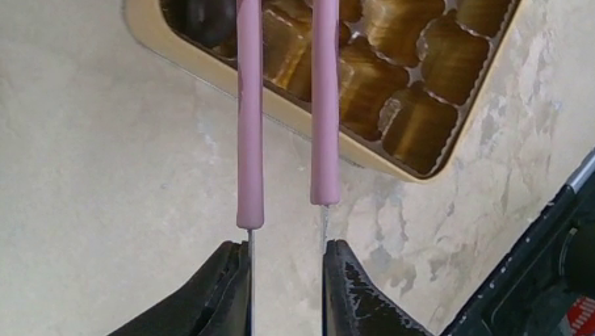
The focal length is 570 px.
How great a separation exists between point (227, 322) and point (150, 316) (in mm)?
13

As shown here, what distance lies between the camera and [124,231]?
0.287 metres

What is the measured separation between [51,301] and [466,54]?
0.831ft

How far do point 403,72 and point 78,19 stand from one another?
15.9 centimetres

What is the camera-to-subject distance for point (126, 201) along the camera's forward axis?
28.5 centimetres

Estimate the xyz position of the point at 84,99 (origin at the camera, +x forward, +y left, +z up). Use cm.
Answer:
(26.8, 10.0, 3.2)

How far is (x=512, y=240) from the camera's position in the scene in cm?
43.1

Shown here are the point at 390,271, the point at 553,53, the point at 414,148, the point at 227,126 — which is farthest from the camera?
the point at 553,53

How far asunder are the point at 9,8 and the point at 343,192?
0.201 metres

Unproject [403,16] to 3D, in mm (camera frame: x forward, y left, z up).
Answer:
(295, -57, 80)

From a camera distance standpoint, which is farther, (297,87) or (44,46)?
(297,87)

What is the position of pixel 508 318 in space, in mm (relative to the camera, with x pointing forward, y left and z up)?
(430, -163, -116)

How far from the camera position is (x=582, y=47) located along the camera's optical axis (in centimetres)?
43.4

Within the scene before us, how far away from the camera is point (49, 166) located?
266 mm

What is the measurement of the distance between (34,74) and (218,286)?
0.192 meters

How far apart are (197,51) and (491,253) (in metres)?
0.290

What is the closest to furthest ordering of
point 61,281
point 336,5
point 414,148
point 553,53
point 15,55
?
1. point 336,5
2. point 15,55
3. point 61,281
4. point 414,148
5. point 553,53

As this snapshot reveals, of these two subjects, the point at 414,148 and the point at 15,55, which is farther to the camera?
the point at 414,148

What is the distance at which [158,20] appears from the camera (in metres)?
0.223

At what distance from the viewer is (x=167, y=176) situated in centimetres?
29.3

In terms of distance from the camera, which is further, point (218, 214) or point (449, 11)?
point (218, 214)

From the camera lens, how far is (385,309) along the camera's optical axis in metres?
0.096

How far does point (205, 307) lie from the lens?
96 millimetres
